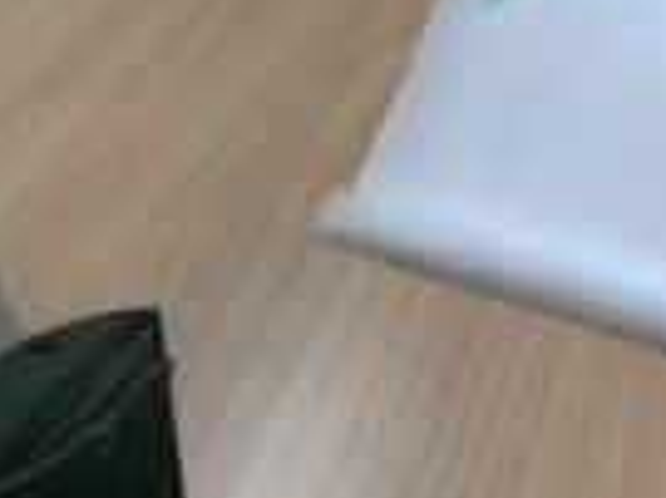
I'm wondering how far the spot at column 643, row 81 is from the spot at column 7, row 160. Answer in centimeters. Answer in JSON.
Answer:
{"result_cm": 23.8}
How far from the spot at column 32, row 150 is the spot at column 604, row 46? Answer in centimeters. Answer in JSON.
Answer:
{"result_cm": 23.5}
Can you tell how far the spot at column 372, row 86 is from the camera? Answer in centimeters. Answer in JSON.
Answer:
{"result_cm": 31.4}
